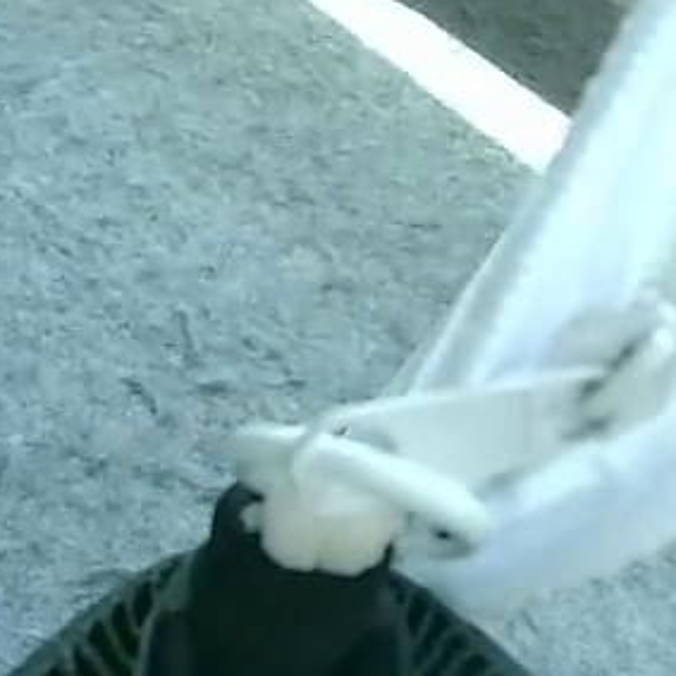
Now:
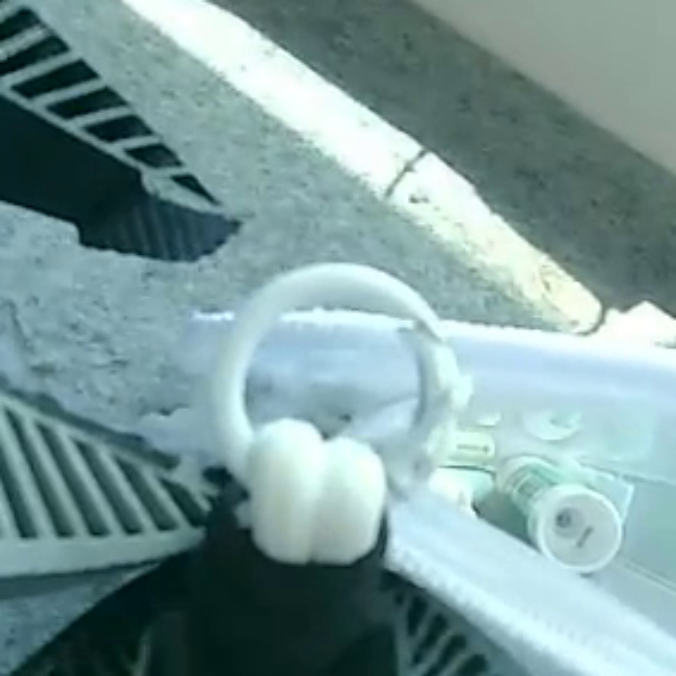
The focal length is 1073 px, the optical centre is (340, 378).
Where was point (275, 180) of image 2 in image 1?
[464, 188]
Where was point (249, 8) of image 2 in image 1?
[436, 6]
